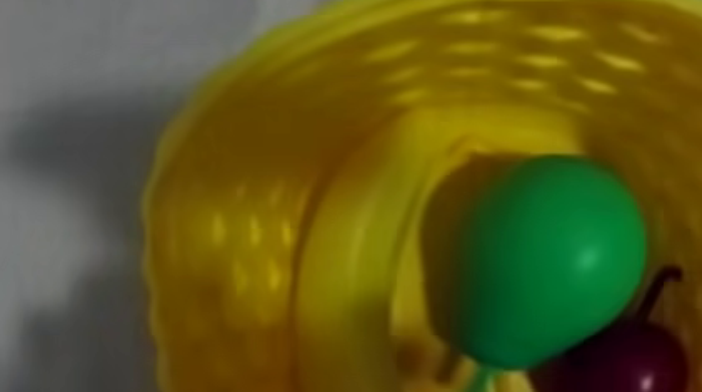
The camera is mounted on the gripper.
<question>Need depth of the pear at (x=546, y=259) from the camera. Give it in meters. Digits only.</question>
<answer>0.215</answer>
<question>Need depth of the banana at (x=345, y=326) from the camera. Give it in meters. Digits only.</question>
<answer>0.243</answer>
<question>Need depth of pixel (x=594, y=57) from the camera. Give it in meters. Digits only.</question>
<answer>0.196</answer>
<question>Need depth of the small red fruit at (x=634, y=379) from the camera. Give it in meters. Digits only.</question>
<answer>0.216</answer>
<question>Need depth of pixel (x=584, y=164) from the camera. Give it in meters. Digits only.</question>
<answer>0.229</answer>
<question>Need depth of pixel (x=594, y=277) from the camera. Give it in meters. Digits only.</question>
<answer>0.213</answer>
